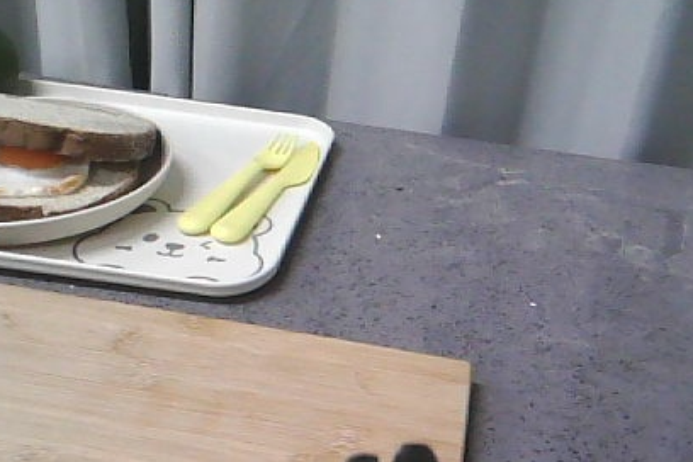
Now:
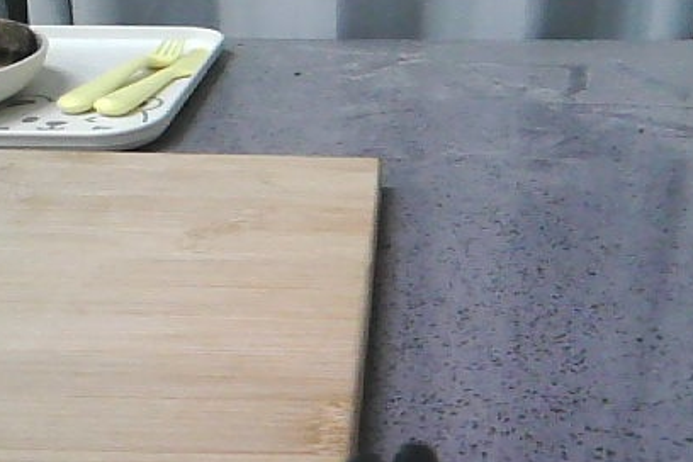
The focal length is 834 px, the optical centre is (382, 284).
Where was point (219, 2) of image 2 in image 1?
[333, 71]
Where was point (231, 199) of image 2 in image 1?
[333, 412]
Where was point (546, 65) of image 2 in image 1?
[643, 206]
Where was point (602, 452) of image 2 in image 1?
out of view
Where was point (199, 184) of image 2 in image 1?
[304, 383]
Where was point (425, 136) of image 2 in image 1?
[516, 307]
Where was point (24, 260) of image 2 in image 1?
out of view
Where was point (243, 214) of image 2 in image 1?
[343, 439]
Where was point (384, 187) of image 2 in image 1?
[472, 383]
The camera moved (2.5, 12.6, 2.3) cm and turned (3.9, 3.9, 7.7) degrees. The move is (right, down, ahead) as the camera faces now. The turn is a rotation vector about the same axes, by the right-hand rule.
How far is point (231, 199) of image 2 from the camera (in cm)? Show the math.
Same point in image 1: (333, 412)
Lens distortion: small
Without the rotation = (333, 412) rotated by (-3.9, -3.9, -7.7) degrees = (297, 481)
Parallax in y = 481 - 199 = 282 px
Pixels from centre = 481 - 284 = 197 px
Depth = (focal length * move down - pixels from centre * move ahead) / parallax = (834 * 12.6 - 197 * 2.3) / 282 = (10508.4 - 453.1) / 282 = 10055.3 / 282 = 35.7 cm
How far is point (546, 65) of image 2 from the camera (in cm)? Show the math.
Same point in image 1: (643, 206)
Lens distortion: small
Without the rotation = (643, 206) rotated by (-3.9, -3.9, -7.7) degrees = (572, 234)
Parallax in y = 234 - 65 = 169 px
Pixels from centre = 234 - 284 = -50 px
Depth = (focal length * move down - pixels from centre * move ahead) / parallax = (834 * 12.6 - (-50) * 2.3) / 169 = (10508.4 - (-115)) / 169 = 10623.4 / 169 = 62.9 cm
